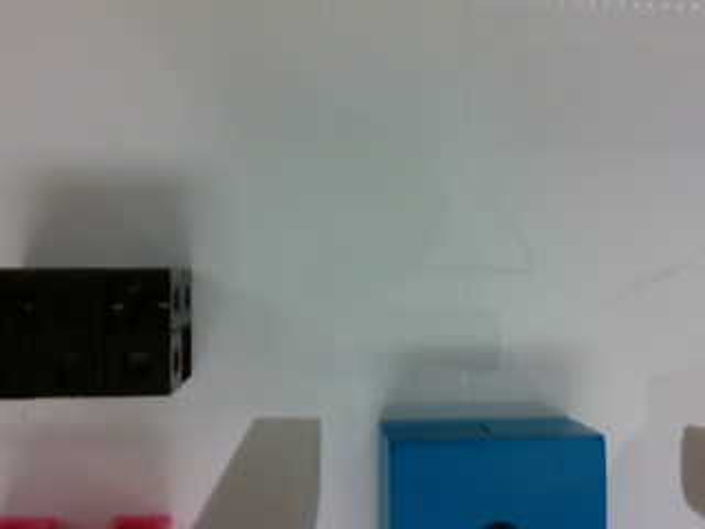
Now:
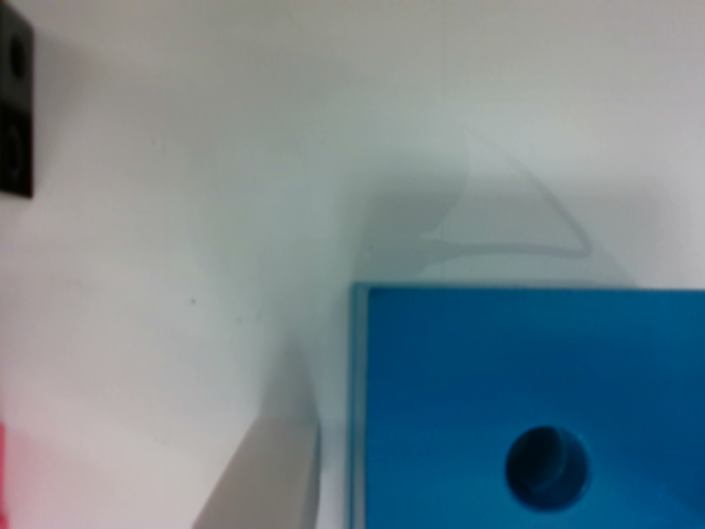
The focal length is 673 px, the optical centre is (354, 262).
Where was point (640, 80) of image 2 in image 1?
[564, 287]
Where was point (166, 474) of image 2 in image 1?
out of view
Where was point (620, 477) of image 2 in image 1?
out of view
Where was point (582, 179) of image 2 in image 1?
[528, 351]
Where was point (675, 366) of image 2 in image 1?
[576, 482]
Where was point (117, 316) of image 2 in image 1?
hidden
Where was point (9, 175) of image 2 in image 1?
[185, 368]
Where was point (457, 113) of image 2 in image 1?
[447, 311]
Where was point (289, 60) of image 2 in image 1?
[343, 283]
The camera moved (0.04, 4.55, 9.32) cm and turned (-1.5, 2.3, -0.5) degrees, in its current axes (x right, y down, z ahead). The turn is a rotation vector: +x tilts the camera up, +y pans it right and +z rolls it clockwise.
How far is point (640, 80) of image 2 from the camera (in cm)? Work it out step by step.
In image 1: (564, 287)
Lens distortion: small
Without the rotation = (564, 287) rotated by (1.5, -2.3, 0.5) degrees = (534, 271)
Shift in y = 271 - 80 = 191 px
Pixels from centre = 271 - 262 = 9 px
Depth = (focal length * move down - pixels from centre * move ahead) / shift = (673 * 4.55 - 9 * 9.32) / 191 = (3062.15 - 83.88) / 191 = 2978.27 / 191 = 15.6 cm
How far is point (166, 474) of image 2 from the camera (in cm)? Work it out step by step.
In image 1: out of view, so can't triangulate
Depth by eye ~ 14.8 cm
